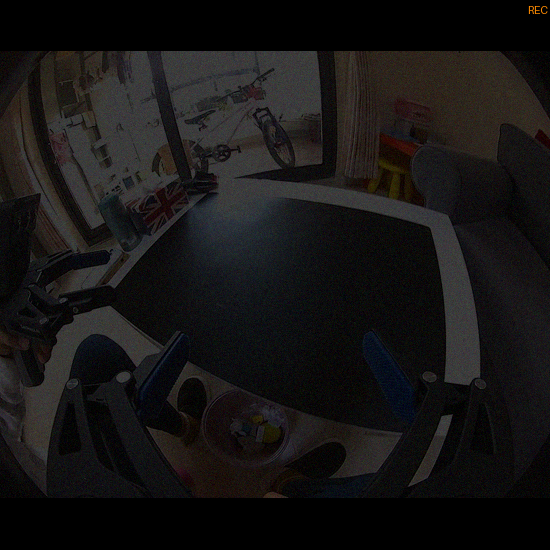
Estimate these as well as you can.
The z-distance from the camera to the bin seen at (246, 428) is 53cm.
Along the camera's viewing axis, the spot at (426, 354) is 23cm out.
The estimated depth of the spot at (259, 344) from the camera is 28cm.
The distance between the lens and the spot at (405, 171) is 105cm.
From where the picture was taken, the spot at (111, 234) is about 142cm away.
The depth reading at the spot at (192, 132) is 129cm.
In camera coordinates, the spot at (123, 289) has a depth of 38cm.
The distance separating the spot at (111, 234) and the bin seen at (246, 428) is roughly 180cm.
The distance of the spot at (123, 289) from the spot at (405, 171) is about 151cm.
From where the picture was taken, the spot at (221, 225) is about 48cm away.
